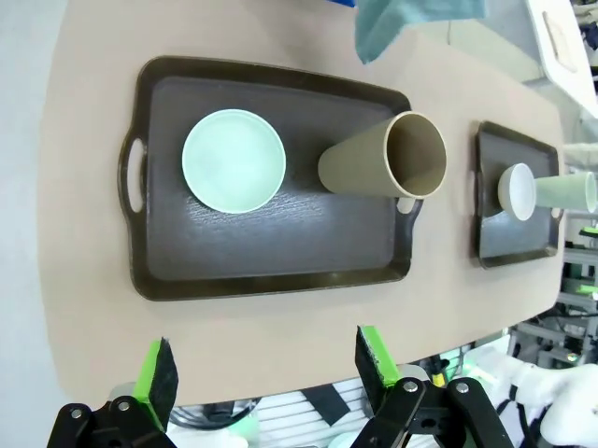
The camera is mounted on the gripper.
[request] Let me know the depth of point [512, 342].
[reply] I'd estimate 2.128 metres.
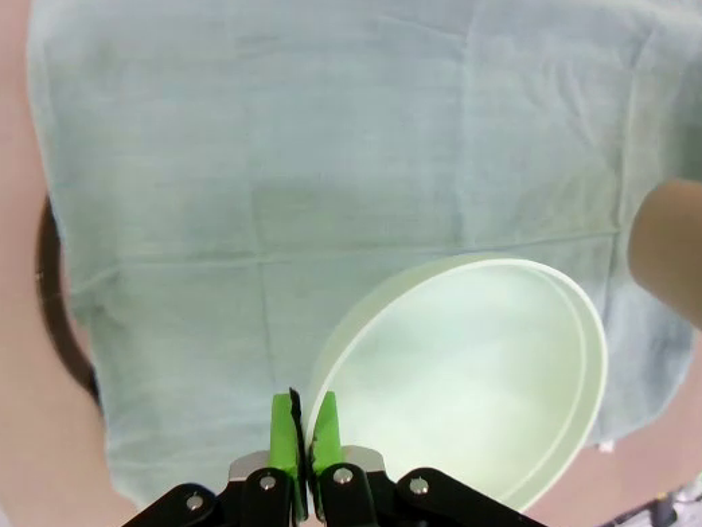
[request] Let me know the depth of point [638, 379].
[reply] I'd estimate 0.316 metres.
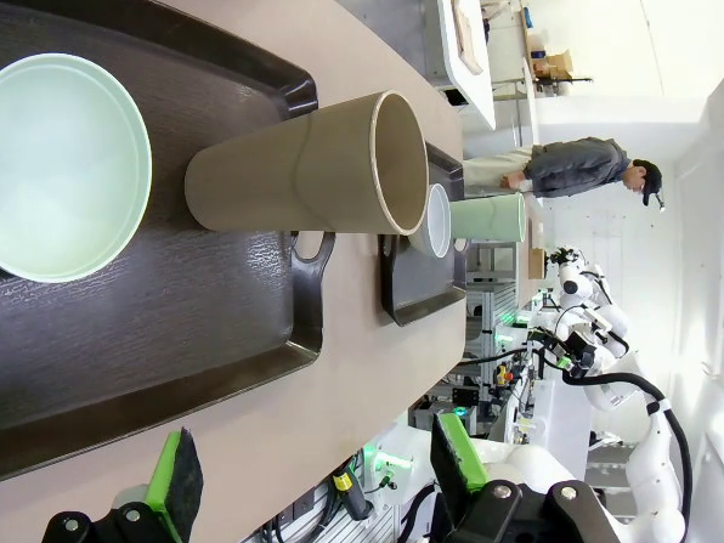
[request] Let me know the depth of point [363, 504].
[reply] I'd estimate 0.786 metres.
